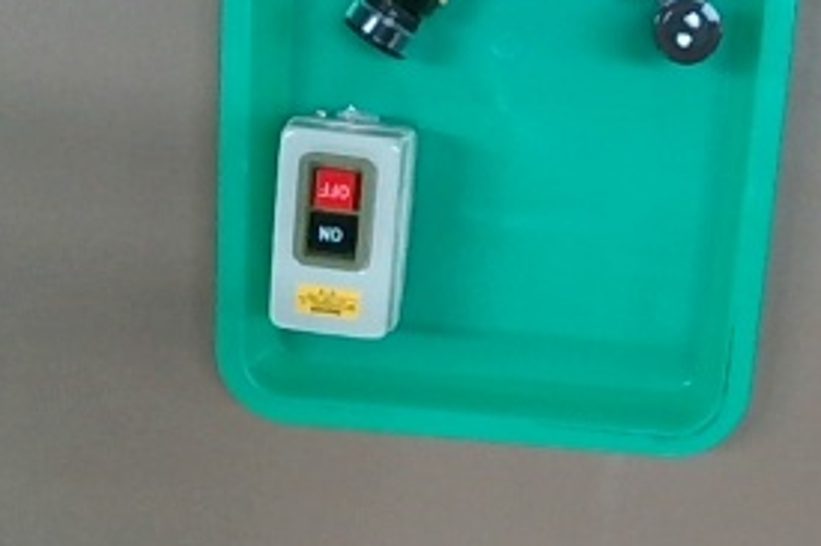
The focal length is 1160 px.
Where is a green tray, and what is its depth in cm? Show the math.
Position in the image: (255, 82)
Edges: (223, 65), (786, 111)
Size in the image = sqrt((786 - 223)^2 + (111 - 65)^2) = 565 px
True size ≈ 26.2 cm
Depth = focal length * true size / size in the image = 1160 * 26.2 / 565 = 53.8 cm
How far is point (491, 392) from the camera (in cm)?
58.5
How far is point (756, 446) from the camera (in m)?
0.601
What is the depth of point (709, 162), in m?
0.568
